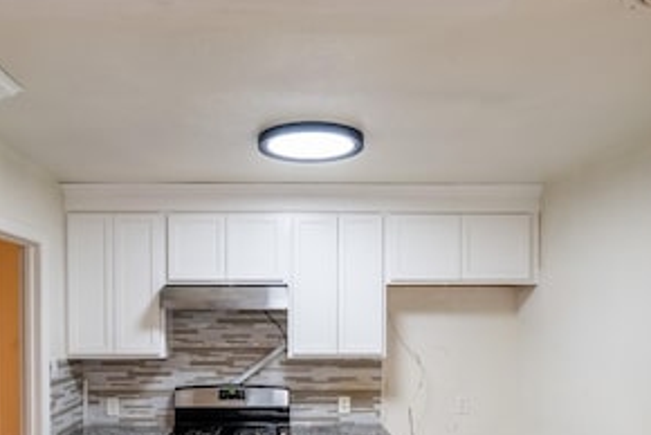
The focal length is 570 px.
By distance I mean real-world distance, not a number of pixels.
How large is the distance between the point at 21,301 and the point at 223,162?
1.35m

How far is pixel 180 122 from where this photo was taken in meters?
2.33

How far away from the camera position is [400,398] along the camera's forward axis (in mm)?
3730

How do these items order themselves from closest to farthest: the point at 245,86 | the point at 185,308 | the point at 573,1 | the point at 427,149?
the point at 573,1 < the point at 245,86 < the point at 427,149 < the point at 185,308

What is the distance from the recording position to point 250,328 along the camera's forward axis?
362 centimetres

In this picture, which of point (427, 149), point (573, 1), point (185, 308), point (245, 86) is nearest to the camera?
point (573, 1)

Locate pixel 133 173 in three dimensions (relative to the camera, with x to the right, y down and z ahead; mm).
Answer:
(-1062, -219, 3154)

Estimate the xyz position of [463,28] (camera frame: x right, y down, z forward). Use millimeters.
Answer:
(354, -478, 1656)

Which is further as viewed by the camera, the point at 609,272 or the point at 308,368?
the point at 308,368

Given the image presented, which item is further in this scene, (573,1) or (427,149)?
(427,149)

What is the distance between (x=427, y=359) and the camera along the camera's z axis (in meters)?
3.78

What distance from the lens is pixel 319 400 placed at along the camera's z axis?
3.61m

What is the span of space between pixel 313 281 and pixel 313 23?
81.5 inches

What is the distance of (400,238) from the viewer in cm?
354

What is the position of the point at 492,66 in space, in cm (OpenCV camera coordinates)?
(50, -44, 191)

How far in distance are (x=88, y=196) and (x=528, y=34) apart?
255 cm

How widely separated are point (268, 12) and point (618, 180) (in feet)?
6.87

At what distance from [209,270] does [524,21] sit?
2.24m

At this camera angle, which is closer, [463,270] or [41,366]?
[41,366]

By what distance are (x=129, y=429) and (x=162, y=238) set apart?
1233mm

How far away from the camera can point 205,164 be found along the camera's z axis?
299 cm

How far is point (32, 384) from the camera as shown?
2.86 m

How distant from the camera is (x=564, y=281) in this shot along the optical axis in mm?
3334
